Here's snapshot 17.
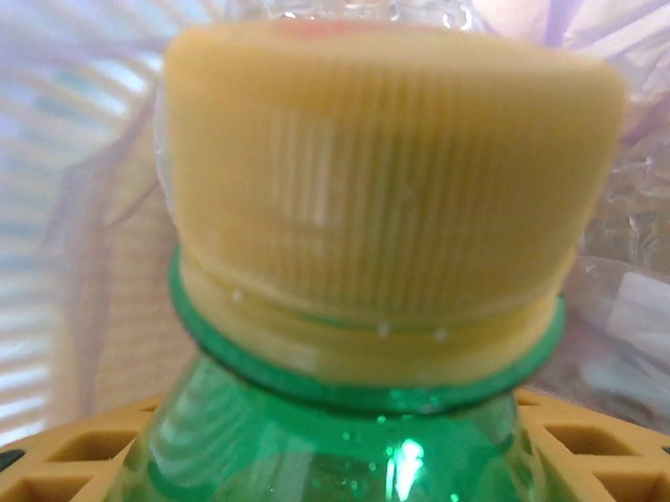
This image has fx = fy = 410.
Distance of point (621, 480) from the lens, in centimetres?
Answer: Approximately 6 centimeters.
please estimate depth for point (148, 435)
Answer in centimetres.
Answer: Approximately 7 centimeters.
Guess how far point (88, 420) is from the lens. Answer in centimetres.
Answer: Approximately 7 centimeters.
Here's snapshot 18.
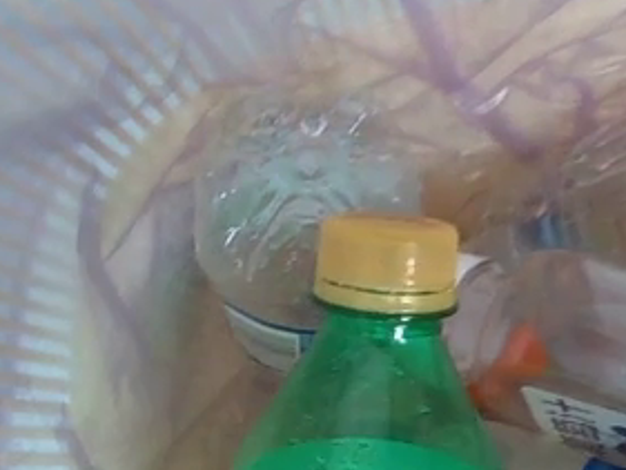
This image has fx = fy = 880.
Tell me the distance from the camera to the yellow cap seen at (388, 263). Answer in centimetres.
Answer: Approximately 18 centimeters.
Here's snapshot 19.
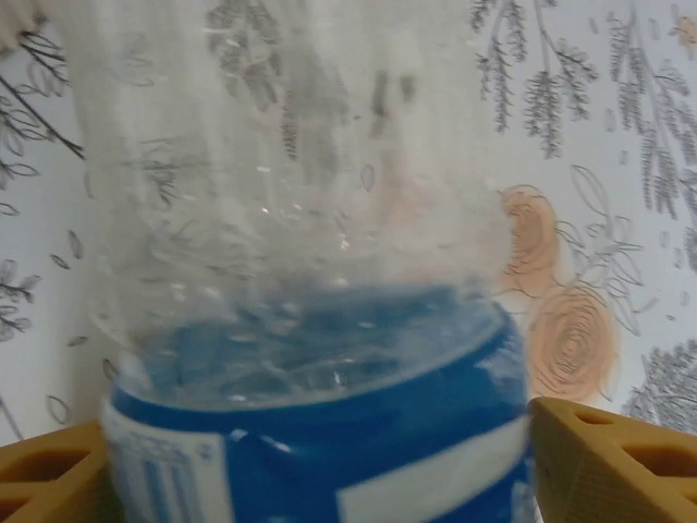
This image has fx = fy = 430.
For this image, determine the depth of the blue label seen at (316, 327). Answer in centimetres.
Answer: Approximately 9 centimeters.
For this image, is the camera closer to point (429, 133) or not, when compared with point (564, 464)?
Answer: No.
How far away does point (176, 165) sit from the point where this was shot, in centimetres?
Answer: Approximately 9 centimeters.
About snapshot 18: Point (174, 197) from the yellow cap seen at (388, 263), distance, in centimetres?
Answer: Approximately 7 centimeters.
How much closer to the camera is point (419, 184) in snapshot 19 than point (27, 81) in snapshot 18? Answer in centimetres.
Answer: 6 centimeters.
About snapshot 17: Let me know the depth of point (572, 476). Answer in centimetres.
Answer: Approximately 6 centimeters.
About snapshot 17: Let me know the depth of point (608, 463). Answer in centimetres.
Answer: Approximately 6 centimeters.
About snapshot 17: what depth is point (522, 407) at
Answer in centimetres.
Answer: Approximately 8 centimeters.
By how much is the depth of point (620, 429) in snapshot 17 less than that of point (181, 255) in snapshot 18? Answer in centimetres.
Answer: 17 centimeters.
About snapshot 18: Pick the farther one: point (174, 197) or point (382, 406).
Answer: Point (174, 197).
